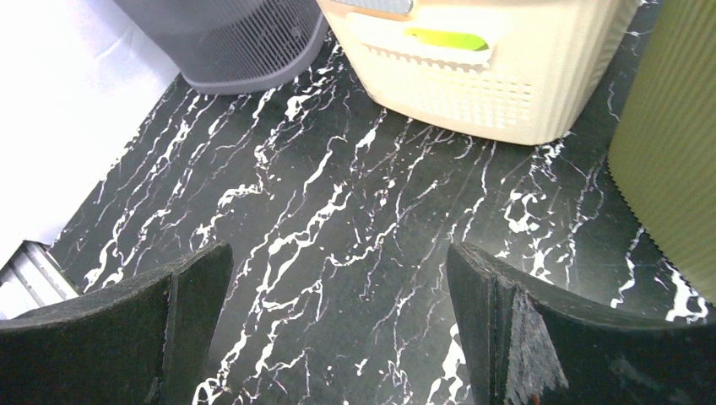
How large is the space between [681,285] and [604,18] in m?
0.214

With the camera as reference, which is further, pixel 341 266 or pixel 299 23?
pixel 299 23

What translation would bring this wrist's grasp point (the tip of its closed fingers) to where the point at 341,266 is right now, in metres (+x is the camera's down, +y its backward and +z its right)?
(0.045, -0.232, -0.009)

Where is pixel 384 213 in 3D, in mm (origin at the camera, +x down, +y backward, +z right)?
(7, -387, 28)

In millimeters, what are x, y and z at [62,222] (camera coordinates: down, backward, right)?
(26, -583, -477)

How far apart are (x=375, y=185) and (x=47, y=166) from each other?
50.0 cm

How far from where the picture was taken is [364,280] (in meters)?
0.367

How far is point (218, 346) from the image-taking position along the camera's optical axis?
0.392 meters

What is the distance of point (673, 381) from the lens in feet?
0.162

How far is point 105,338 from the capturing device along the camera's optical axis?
0.237ft

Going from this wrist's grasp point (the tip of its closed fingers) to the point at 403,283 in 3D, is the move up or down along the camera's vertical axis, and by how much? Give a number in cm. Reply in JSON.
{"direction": "down", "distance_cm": 5.7}

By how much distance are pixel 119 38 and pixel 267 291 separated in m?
0.456

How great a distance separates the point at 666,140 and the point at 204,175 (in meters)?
0.484

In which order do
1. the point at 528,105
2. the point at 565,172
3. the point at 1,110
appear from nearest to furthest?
the point at 528,105 < the point at 565,172 < the point at 1,110

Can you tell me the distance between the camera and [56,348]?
2.38 inches

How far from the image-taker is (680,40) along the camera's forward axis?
0.183 m

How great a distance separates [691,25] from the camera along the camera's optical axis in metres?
0.173

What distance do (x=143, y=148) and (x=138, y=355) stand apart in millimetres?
570

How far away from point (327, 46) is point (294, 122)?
12.6cm

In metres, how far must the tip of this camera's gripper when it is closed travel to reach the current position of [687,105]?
0.202

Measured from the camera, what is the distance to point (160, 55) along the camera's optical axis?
1.966 feet

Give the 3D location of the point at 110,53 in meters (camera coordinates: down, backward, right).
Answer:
(-0.229, -0.543, -0.372)

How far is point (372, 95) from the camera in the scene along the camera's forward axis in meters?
0.419

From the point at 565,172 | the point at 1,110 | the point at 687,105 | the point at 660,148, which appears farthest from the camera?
the point at 1,110

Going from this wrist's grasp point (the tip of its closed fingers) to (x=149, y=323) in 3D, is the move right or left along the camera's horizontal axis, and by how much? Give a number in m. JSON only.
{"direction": "left", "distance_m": 0.043}

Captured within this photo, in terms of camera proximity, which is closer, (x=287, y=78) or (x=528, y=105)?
(x=528, y=105)

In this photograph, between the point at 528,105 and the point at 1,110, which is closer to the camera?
the point at 528,105
